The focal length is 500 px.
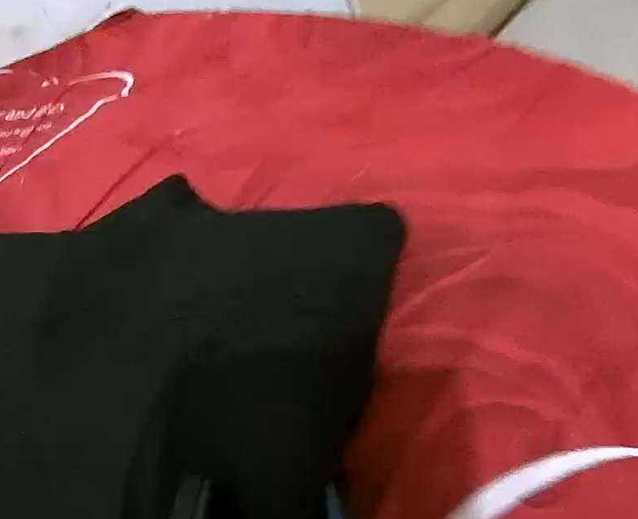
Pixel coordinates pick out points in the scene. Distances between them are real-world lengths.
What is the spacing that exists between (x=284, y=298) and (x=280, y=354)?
0.064ft

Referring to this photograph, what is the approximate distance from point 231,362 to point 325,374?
28 mm

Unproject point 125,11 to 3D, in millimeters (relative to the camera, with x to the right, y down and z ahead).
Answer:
(-217, -311, 524)

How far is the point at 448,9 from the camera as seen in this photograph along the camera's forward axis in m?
1.044

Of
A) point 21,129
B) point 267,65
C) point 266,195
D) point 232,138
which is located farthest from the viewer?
point 21,129

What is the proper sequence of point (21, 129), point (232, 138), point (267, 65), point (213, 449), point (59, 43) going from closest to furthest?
1. point (213, 449)
2. point (232, 138)
3. point (267, 65)
4. point (21, 129)
5. point (59, 43)

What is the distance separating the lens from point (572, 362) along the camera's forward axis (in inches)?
5.54

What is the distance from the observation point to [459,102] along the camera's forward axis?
0.239 metres

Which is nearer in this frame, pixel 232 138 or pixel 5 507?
pixel 5 507

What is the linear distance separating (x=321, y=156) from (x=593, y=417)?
6.32 inches

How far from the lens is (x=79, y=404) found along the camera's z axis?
0.155 meters

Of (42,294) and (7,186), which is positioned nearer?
(42,294)

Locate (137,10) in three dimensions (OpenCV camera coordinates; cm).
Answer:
(-20.5, -31.3, 53.0)

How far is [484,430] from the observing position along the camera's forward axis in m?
0.138

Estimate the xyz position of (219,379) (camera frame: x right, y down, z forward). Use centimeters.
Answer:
(-2.8, 3.4, 13.8)

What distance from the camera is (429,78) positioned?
256mm

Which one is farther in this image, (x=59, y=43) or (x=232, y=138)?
(x=59, y=43)

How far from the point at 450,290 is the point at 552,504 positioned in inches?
3.08

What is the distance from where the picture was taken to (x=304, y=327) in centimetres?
13.8

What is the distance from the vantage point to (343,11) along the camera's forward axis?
0.821m

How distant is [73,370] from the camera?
0.164m

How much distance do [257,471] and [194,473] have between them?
2.0 centimetres

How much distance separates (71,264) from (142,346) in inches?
2.43
